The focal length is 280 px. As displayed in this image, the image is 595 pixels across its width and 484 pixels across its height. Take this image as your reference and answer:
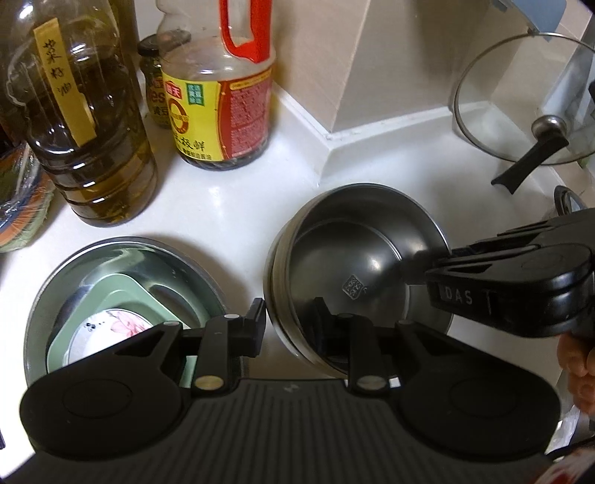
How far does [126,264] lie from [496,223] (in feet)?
1.544

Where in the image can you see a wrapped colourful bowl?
(18,208)

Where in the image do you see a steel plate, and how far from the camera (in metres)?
(111, 249), 0.209 metres

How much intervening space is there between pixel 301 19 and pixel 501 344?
0.422 metres

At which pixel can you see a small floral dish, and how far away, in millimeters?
[108, 328], 191 millimeters

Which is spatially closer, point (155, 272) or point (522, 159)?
point (155, 272)

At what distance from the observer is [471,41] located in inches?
9.24

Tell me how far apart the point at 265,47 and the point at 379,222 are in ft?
0.558

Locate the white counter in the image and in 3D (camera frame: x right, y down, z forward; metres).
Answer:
(238, 208), at (-0.054, -0.028, 0.282)

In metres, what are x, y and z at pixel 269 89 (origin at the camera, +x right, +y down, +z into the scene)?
(-0.020, -0.143, 0.246)

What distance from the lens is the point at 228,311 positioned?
198 millimetres

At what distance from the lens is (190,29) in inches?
6.68

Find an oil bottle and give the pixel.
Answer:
[86,123]

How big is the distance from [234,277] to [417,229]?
16.1cm

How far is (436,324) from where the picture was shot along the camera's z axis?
148 mm

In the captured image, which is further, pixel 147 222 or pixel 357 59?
pixel 147 222

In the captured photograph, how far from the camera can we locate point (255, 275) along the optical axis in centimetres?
25.0

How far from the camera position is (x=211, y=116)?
22.9 centimetres

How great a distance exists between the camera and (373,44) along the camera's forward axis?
0.187 meters

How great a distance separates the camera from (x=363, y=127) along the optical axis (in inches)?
11.26

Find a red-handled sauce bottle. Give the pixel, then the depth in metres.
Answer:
(219, 104), 0.218 metres

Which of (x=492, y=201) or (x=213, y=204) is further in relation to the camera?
(x=492, y=201)

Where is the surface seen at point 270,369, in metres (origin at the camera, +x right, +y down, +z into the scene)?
(-0.016, 0.112, 0.212)
